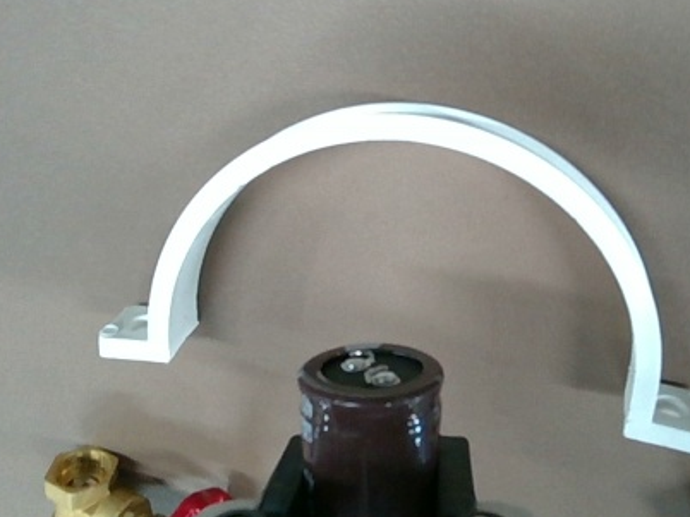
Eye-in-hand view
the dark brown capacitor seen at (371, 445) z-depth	13.3 cm
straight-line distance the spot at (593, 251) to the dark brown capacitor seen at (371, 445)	10.7 cm
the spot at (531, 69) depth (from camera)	18.6 cm
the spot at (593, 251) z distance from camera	20.2 cm
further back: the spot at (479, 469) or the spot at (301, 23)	the spot at (479, 469)
